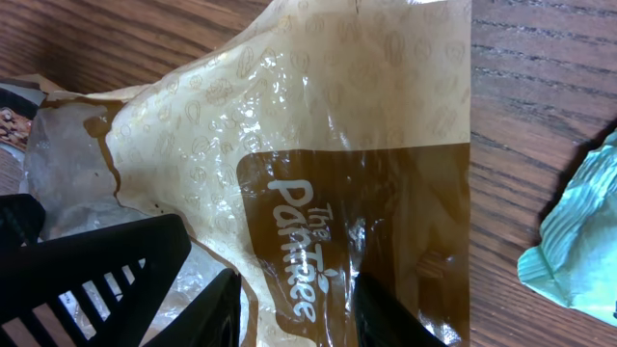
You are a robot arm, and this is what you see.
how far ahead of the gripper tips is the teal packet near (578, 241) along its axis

Approx. 0.6 centimeters

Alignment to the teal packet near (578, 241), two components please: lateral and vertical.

8.4 centimeters right / 1.3 centimeters up

